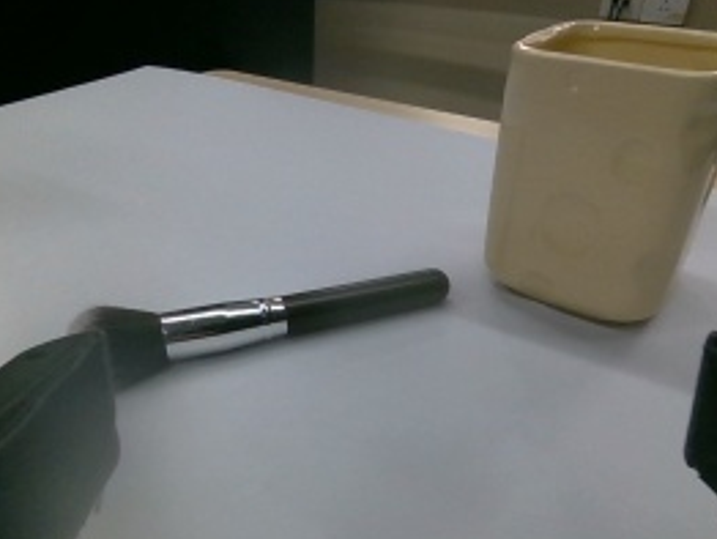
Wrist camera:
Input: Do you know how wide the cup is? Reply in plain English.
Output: Side to side, the width of the cup is about 8 centimeters.
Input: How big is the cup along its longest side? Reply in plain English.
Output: The longest visible dimension of the cup is 13 centimeters.
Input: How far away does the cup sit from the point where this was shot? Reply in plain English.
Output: The z-distance from the camera to the cup is 21 centimeters.
